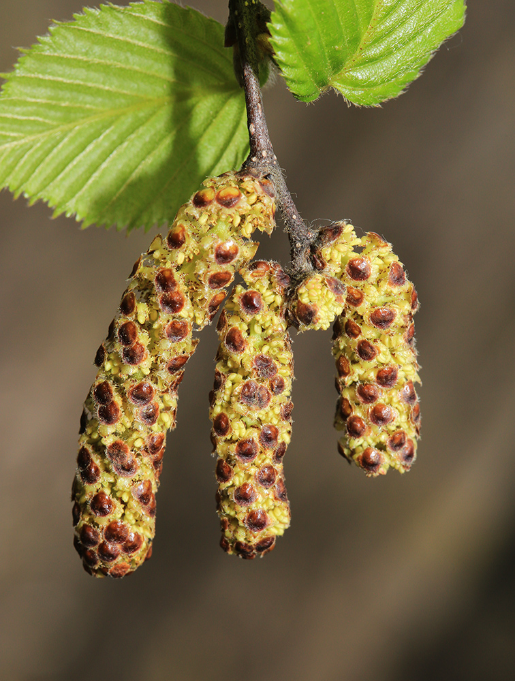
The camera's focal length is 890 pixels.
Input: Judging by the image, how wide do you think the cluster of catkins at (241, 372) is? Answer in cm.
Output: 4.2
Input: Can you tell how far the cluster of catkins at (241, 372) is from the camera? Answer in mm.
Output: 87
